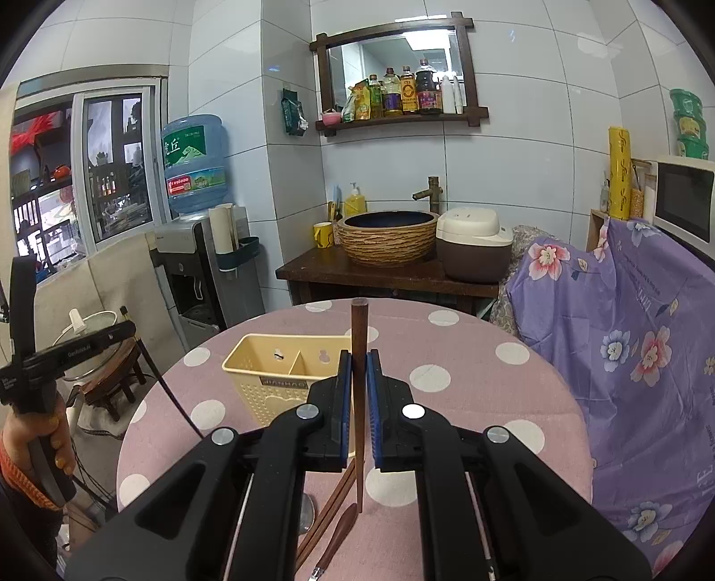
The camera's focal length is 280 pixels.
How much farther into the scene does pixel (358, 112) lie than pixel (393, 515)? Report lengths in inches. Number only.
30.8
Is pixel (402, 203) less than 90 inches away from where the picture was taken? Yes or no?
yes
How far does pixel (403, 323) lie from the point of view of this shot? Report lengths in inches. Number only.
23.9
